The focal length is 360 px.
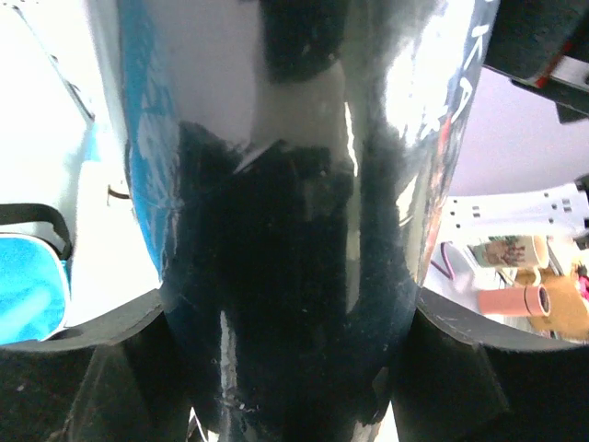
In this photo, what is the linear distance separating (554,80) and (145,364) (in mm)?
190

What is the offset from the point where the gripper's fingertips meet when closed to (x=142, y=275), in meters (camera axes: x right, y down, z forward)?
(-0.168, 0.039, 0.241)

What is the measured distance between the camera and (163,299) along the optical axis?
0.08 metres

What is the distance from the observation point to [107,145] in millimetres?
366

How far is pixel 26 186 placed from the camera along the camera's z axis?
34.1 centimetres

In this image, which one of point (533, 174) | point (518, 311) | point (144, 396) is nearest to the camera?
point (144, 396)

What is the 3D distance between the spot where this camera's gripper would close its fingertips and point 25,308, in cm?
28.0

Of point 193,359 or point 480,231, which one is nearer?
point 193,359

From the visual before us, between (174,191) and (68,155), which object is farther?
(68,155)

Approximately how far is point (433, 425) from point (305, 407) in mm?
30

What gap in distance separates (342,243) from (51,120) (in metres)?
0.41

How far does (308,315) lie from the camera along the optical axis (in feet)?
0.22

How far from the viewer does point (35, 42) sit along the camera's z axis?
1.215ft

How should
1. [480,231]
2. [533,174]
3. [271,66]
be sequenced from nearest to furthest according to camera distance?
1. [271,66]
2. [480,231]
3. [533,174]

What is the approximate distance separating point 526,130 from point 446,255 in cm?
30.0

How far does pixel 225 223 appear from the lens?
0.06 metres

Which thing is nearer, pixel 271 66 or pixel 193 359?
pixel 271 66

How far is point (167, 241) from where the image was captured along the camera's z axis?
6.9cm

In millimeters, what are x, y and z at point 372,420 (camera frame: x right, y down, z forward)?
(20, 52, 94)

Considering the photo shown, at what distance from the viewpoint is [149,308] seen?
9.2cm

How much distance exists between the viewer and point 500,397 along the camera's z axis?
0.06 metres

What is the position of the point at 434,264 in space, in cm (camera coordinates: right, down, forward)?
(29.2, 8.7, 76.2)

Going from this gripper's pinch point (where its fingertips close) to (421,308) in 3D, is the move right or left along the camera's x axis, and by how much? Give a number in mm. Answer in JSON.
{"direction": "right", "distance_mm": 34}

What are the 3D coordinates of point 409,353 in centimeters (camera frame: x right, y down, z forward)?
(3.0, 3.5, 9.6)

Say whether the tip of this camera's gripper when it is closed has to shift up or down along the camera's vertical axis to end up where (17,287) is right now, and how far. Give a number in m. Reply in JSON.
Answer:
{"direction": "down", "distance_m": 0.036}

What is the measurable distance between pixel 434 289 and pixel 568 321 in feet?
2.46

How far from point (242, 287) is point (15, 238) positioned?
33.5 cm
